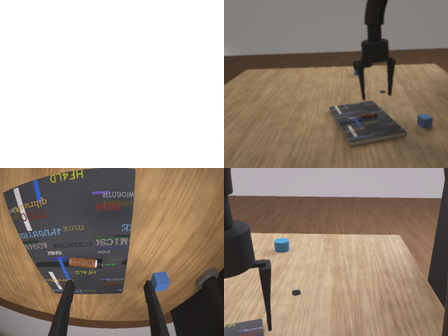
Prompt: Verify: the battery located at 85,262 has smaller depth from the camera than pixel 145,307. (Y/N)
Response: Y

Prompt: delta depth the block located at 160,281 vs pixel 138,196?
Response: From the camera, the block located at 160,281 is more distant than pixel 138,196 by 9.0 centimetres.

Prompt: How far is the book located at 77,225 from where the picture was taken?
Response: Measured from the camera, the book located at 77,225 is 14.0 centimetres away.

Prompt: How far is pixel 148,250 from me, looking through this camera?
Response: The photo places pixel 148,250 at a depth of 19.6 centimetres.

